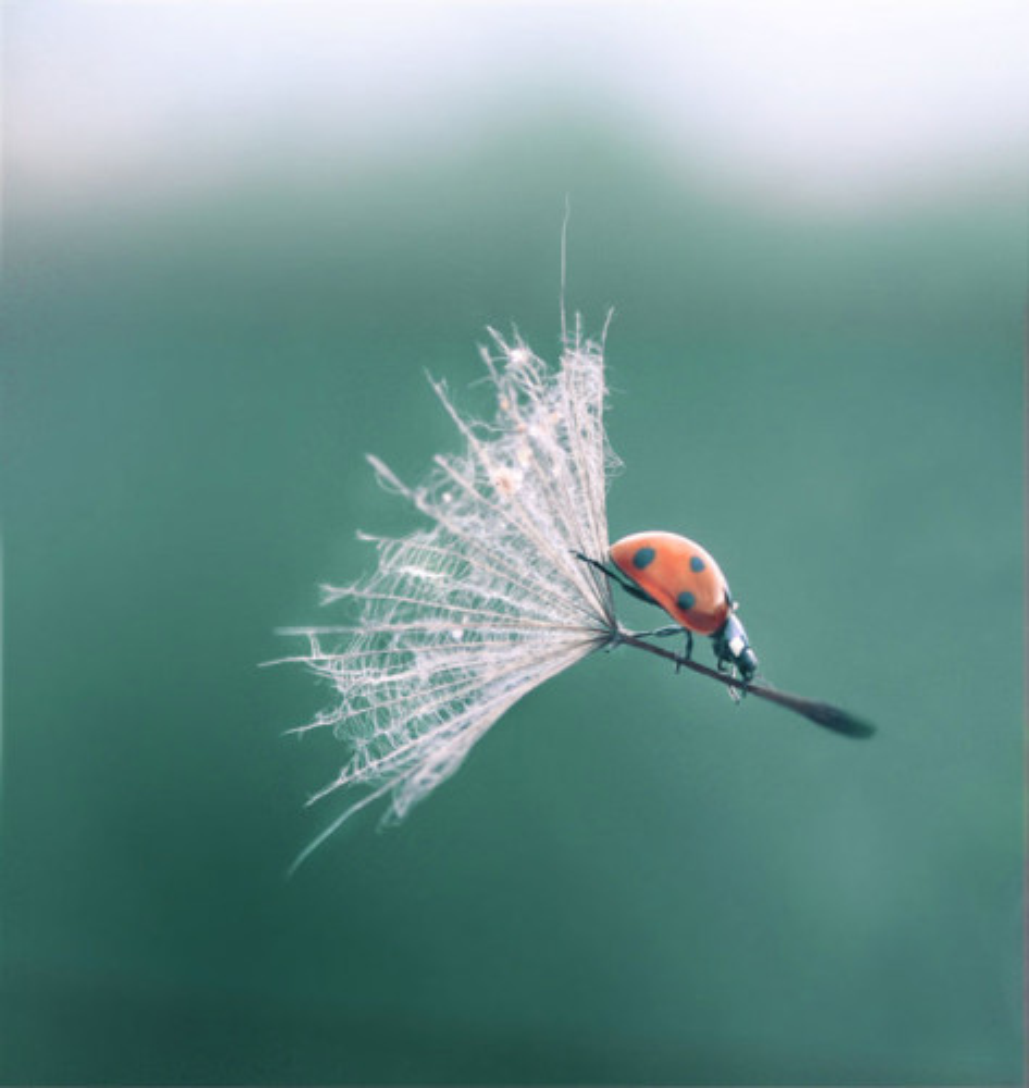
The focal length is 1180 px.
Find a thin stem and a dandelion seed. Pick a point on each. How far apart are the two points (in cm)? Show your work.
Thin stem: pixel (762, 693), depth ≈ 4.9 cm
Dandelion seed: pixel (490, 588), depth ≈ 6.1 cm
Difference in the image plane ≈ 1.2 cm
Depth difference = 6.1 - 4.9 = 1.2 cm
Distance = sqrt(difference in the image plane^2 + depth difference^2) = sqrt(1.2^2 + 1.2^2) = 1.7 cm
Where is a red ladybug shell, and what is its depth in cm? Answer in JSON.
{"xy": [677, 577], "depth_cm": 5.9}
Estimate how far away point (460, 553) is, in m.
0.061
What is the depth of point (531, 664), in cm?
5.9
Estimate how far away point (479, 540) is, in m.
0.061
